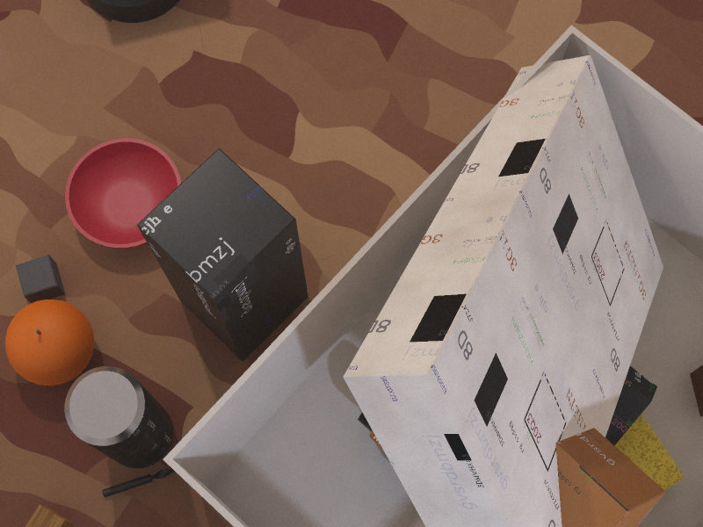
Looking at this photo, what's the depth of the box at <228, 253>, in cm? Use a full sentence.
=> Seen from the camera, the box at <228, 253> lies at a depth of 73.2 cm.
Is the block at <40, 279> nearer the camera than the can at <119, 417> is? Reply YES or NO.
=> NO
Checking: how far is the bowl at <119, 191> from my camera right now, in cm? Use a full sentence.
=> Relative to the camera, the bowl at <119, 191> sits at a depth of 94.6 cm.
Can you tell how far the surface at <14, 215> is from the camera, in cm? Use a full sentence.
=> In camera coordinates, the surface at <14, 215> has a depth of 94.5 cm.
Depth estimate for the surface at <648, 328>, please. (Unit: cm) Use a full sentence.
=> The range from the camera to the surface at <648, 328> is 91.2 cm.
Camera distance of the surface at <36, 126>, in cm? Use a full sentence.
=> The image puts the surface at <36, 126> at a depth of 96.7 cm.
So how far is the block at <40, 279> from the box at <228, 253>, in cm? Use a full sentence.
=> The block at <40, 279> and the box at <228, 253> sit about 23.6 cm from each other.
Estimate how far from the lens the surface at <223, 143> is. (Unit: cm) Use a full sentence.
=> The surface at <223, 143> is at a depth of 96.2 cm.
